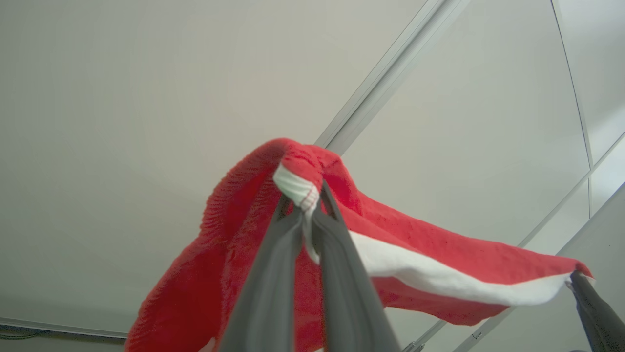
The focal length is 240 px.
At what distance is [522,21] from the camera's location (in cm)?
49.3

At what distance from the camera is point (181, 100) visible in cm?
35.9

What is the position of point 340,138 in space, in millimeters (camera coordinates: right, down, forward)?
(57, -61, 497)

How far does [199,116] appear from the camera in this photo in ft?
1.240

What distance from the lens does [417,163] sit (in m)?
0.595

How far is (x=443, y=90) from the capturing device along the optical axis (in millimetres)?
521

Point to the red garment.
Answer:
(429, 259)

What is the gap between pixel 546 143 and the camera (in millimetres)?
711

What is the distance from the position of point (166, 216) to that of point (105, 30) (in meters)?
0.296

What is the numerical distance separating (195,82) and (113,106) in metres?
0.118

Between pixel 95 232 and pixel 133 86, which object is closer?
pixel 133 86

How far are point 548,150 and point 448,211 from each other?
38.6 centimetres

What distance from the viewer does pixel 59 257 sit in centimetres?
38.4

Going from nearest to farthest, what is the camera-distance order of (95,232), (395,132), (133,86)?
(133,86)
(95,232)
(395,132)

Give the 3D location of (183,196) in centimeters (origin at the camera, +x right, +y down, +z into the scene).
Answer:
(-23.0, 5.3, 42.2)

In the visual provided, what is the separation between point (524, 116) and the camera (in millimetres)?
628

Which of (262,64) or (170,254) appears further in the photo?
(170,254)

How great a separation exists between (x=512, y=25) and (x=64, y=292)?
104.0cm
